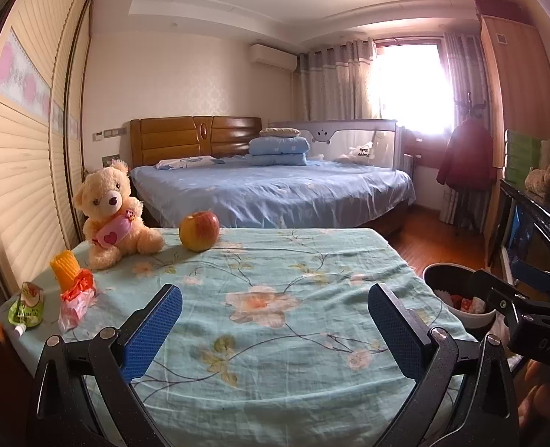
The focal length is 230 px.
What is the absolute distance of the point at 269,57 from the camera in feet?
8.776

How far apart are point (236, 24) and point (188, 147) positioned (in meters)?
1.697

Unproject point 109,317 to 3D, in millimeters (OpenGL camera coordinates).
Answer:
(-247, -143, -257)

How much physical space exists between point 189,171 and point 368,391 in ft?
5.599

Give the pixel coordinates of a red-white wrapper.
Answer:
(76, 303)

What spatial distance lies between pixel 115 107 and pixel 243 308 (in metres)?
2.617

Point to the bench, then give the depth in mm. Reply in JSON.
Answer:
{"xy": [283, 332], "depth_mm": 268}

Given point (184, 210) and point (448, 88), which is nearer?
point (184, 210)

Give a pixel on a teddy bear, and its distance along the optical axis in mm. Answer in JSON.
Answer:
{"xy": [111, 214], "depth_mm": 377}

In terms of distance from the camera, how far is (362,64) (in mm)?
2276

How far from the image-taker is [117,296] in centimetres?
30.5

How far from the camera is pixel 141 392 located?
0.160 meters

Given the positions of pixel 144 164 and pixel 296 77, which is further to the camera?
pixel 296 77

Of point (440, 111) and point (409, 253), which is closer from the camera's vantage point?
point (409, 253)

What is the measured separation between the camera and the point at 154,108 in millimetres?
2096

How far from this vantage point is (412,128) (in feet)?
7.308

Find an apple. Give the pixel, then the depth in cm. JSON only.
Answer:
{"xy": [199, 230], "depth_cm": 45.7}

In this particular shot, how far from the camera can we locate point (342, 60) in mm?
2509

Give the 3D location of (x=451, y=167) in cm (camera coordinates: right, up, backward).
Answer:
(174.7, 54.2, -172.8)

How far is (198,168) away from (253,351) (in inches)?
72.04

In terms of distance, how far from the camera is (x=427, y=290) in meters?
0.315

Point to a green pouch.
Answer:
(26, 306)
